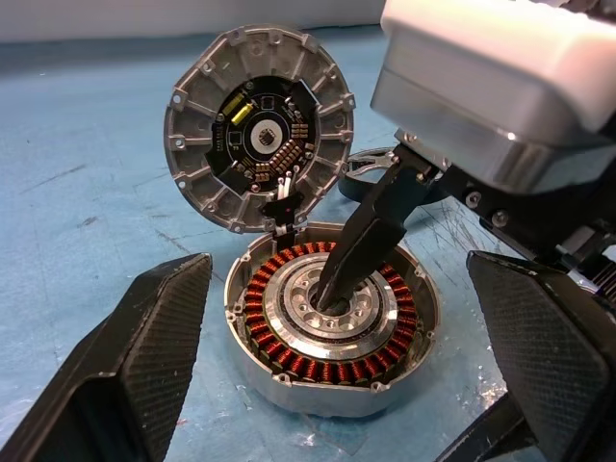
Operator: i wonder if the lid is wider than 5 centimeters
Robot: yes
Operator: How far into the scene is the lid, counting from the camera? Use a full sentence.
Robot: Measured from the camera, the lid is 17.1 centimeters away.
